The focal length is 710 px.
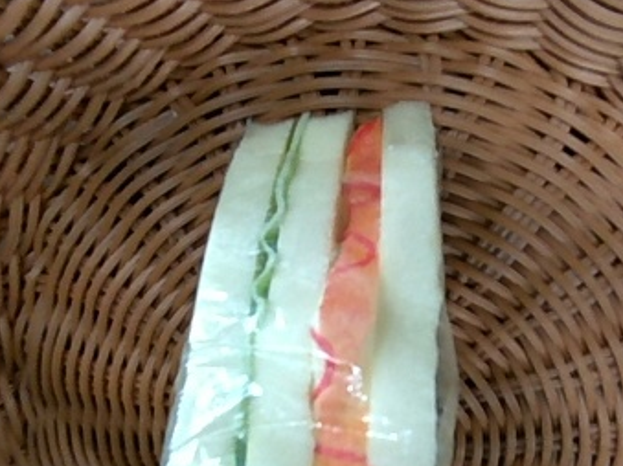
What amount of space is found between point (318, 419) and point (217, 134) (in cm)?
9.6

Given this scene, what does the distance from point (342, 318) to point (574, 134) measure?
8.4 centimetres

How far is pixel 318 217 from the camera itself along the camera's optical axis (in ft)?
0.50

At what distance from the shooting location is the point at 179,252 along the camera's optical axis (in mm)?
204

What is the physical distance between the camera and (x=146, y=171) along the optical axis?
203 mm

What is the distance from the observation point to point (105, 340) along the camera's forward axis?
0.700ft

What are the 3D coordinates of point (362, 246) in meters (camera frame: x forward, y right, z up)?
(0.145, 0.011, -0.003)

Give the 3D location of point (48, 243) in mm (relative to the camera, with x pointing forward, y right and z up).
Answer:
(211, -75, -3)

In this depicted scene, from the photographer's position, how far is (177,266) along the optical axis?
206 mm

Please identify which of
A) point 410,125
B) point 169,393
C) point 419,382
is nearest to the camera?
point 419,382

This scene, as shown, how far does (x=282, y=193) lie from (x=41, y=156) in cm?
7.6

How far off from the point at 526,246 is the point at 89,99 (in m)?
0.12

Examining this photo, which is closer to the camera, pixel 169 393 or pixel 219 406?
pixel 219 406

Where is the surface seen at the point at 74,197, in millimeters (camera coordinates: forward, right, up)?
(207, -66, 9)

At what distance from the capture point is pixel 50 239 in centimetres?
21.0

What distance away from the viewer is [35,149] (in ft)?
0.64

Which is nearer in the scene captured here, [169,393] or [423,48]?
[423,48]

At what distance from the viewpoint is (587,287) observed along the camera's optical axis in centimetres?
18.4

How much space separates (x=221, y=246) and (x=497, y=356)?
8.8 cm

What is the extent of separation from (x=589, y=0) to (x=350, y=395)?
94 millimetres

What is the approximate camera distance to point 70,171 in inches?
8.05

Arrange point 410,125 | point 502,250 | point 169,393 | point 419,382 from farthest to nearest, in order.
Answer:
point 169,393 → point 502,250 → point 410,125 → point 419,382
